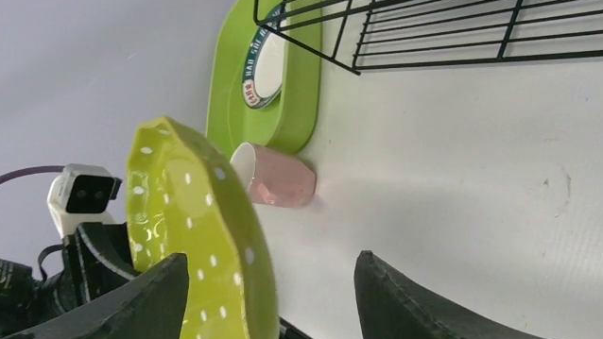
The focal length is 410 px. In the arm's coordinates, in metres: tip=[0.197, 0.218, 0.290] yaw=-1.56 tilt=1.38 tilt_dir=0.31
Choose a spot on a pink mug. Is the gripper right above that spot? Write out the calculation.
Pink mug: pixel (279, 181)
Where the gripper would land: (600, 303)
Error right in the image: about -0.302 m
Error up in the image: about 0.188 m
Image right, in the arm's axes = (cos(yaw), sin(yaw)) = (cos(-1.56), sin(-1.56)) = (0.011, -1.000)
Image up, in the arm's axes = (-sin(yaw), cos(yaw)) = (1.000, 0.011)
Move = error right * image right + error up * image up = -0.302 * (0.011, -1.000) + 0.188 * (1.000, 0.011) = (0.185, 0.304) m
New position = tip + move = (0.197, 0.218) + (0.185, 0.304) = (0.382, 0.522) m
Distance to move = sqrt(0.185^2 + 0.304^2) = 0.356 m
Lined up (within 0.02 m)? 0.356 >= 0.02, so no
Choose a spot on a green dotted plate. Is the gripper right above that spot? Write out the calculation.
Green dotted plate: pixel (193, 217)
Where the gripper would land: (600, 303)
Error right in the image: about -0.120 m
Error up in the image: about 0.053 m
Image right, in the arm's axes = (cos(yaw), sin(yaw)) = (cos(-1.56), sin(-1.56)) = (0.011, -1.000)
Image up, in the arm's axes = (-sin(yaw), cos(yaw)) = (1.000, 0.011)
Move = error right * image right + error up * image up = -0.120 * (0.011, -1.000) + 0.053 * (1.000, 0.011) = (0.052, 0.121) m
New position = tip + move = (0.197, 0.218) + (0.052, 0.121) = (0.249, 0.339) m
Distance to move = sqrt(0.052^2 + 0.121^2) = 0.132 m
Lined up (within 0.02 m)? 0.132 >= 0.02, so no
